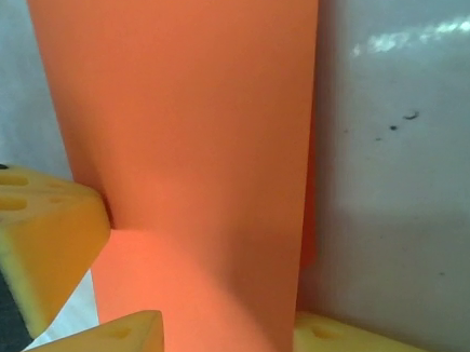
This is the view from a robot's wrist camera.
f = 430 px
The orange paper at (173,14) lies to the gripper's left.
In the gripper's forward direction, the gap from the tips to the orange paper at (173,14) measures 2.7 cm.
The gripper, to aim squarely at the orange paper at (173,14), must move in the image up.
